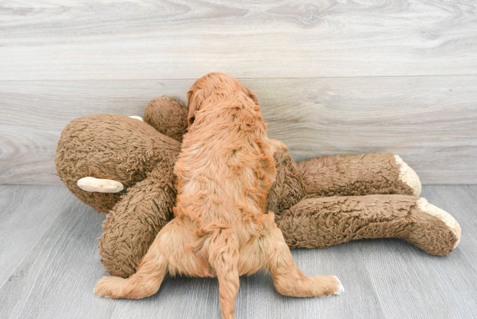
the brown teddy bear size along longest axis (centimeters): 63.0
the brown teddy bear width across (centimeters): 30.0
